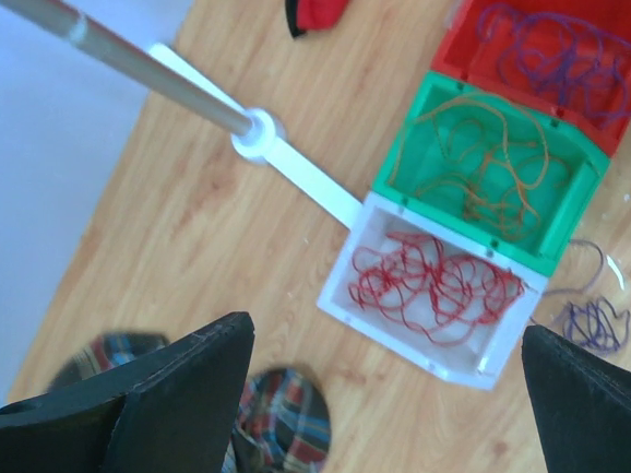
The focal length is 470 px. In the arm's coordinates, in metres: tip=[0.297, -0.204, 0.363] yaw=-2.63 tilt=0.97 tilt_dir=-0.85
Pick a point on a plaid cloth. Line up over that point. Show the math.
Plaid cloth: at (281, 434)
Where the gripper would land: (487, 307)
Error right in the picture ≈ -0.223 m
Error up in the picture ≈ -0.146 m
Picture right, in the arm's axes = (cos(yaw), sin(yaw)) = (cos(-2.63), sin(-2.63)) = (-0.872, -0.490)
Picture up, in the arm's axes = (-sin(yaw), cos(yaw)) = (0.490, -0.872)
Move = error right × picture right + error up × picture up = -0.223 × (-0.872, -0.490) + (-0.146) × (0.490, -0.872) = (0.123, 0.237) m
Target = tip + move = (0.297, -0.204) + (0.123, 0.237) = (0.420, 0.033) m
Length of the move = √(0.123² + 0.237²) = 0.267 m
Already lined up (within 0.02 m)? 0.267 ≥ 0.02, so no
